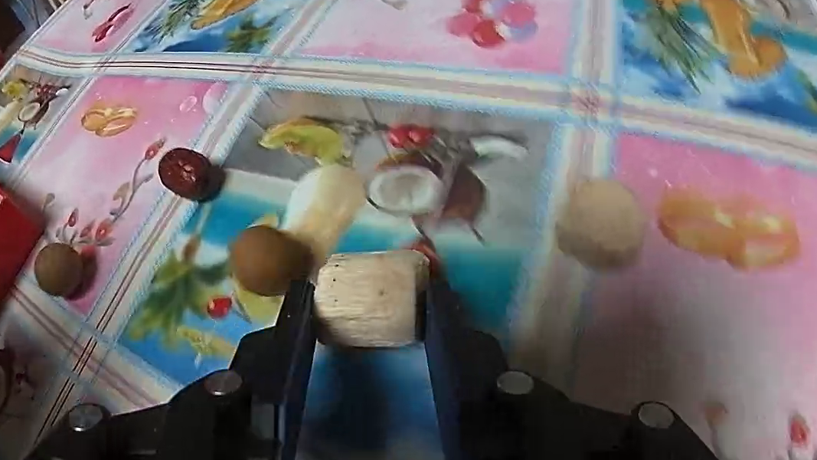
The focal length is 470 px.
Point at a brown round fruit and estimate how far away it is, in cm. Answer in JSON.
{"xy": [268, 259], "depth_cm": 14.3}
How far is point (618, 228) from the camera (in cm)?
11.4
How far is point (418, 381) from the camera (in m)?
0.118
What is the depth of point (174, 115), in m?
0.217
